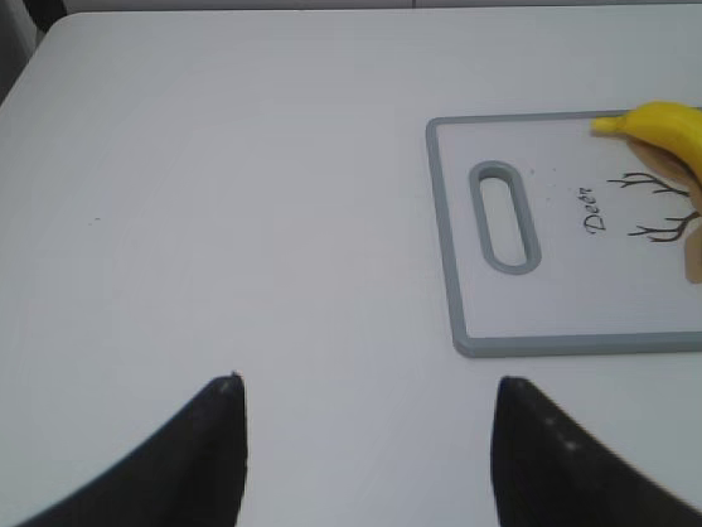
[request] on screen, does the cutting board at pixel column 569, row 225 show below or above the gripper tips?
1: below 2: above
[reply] 2
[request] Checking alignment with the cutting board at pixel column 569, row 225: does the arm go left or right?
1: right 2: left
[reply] 1
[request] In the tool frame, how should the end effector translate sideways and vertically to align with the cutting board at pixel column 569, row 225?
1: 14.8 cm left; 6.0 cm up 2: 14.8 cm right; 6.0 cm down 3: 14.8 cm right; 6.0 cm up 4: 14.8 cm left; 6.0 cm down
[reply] 2
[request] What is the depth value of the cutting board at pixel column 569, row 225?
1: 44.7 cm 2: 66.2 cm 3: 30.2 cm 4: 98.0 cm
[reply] 1
